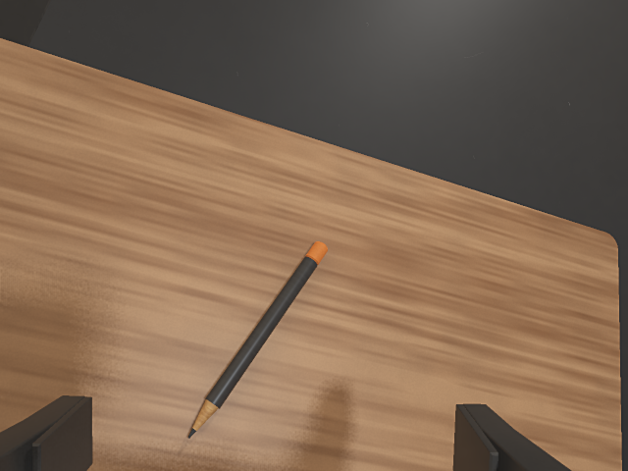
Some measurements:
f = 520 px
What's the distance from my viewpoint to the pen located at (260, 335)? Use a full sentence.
From the viewpoint of this photo, the pen located at (260, 335) is 24.6 centimeters away.
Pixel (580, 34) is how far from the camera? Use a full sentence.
Relative to the camera, pixel (580, 34) sits at a depth of 38.4 centimeters.
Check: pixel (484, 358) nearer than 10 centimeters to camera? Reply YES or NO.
NO.
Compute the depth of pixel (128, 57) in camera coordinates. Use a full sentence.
In this image, the depth of pixel (128, 57) is roughly 27.7 centimeters.
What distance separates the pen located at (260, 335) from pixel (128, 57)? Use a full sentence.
The segment joining the pen located at (260, 335) and pixel (128, 57) has a length of 16.4 centimeters.
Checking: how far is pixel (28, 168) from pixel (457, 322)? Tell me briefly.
The straight-line distance between pixel (28, 168) and pixel (457, 322) is 23.2 centimeters.
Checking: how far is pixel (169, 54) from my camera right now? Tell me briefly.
The distance from the camera to pixel (169, 54) is 28.5 centimeters.
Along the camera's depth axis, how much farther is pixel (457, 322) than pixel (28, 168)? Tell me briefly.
The extra depth of pixel (457, 322) over pixel (28, 168) is 4.1 centimeters.
